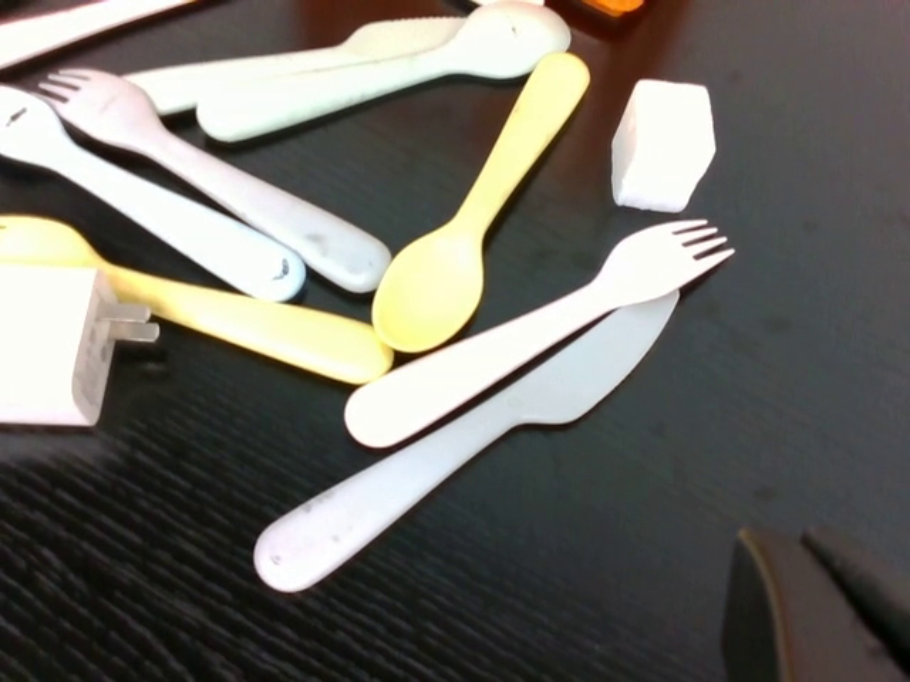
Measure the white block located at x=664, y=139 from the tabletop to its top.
0.034 metres
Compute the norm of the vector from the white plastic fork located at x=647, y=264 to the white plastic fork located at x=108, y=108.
0.204 metres
